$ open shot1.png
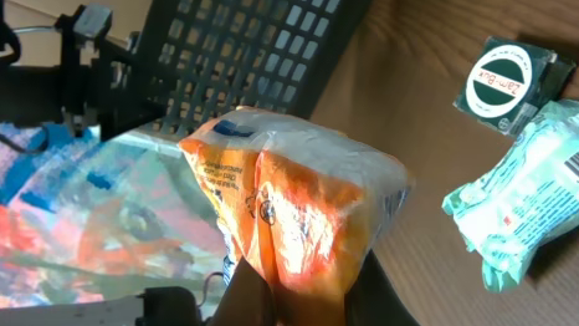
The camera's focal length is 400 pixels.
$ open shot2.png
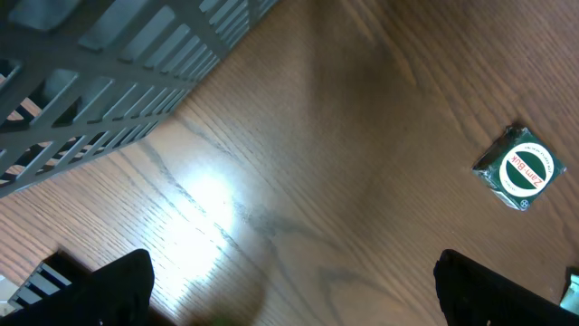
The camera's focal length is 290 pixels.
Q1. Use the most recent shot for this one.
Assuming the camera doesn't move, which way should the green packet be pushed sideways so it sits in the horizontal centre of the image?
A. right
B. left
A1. B. left

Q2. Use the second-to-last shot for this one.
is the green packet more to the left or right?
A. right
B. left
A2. A. right

